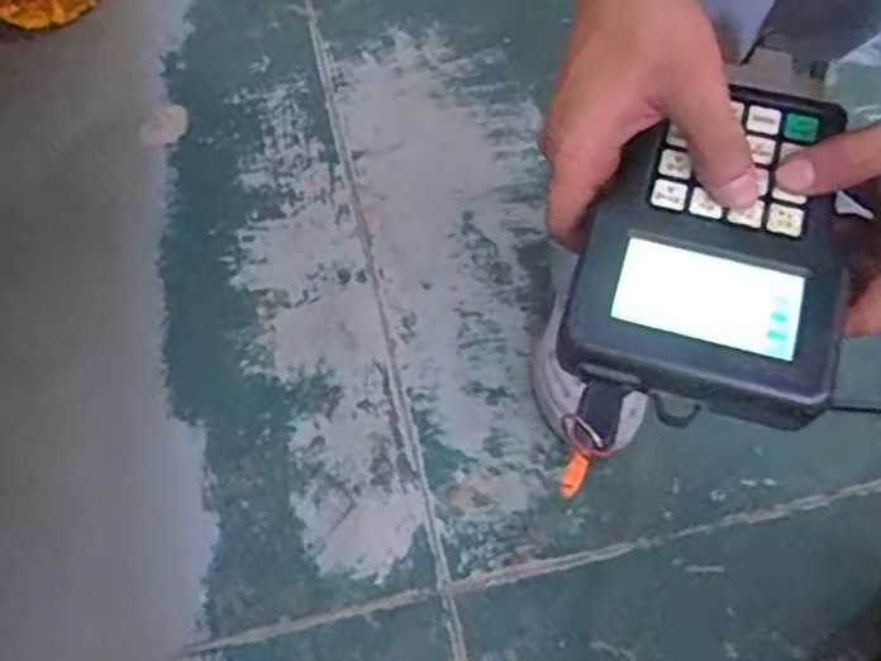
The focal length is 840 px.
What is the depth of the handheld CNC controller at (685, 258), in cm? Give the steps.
Edge pixels: (735, 85), (735, 418)
Physical size ≈ 14.2 cm
Apparent size = 418 - 85 = 333 px
Distance from the camera = focal length * physical size / apparent size = 840 * 14.2 / 333 = 35.8 cm
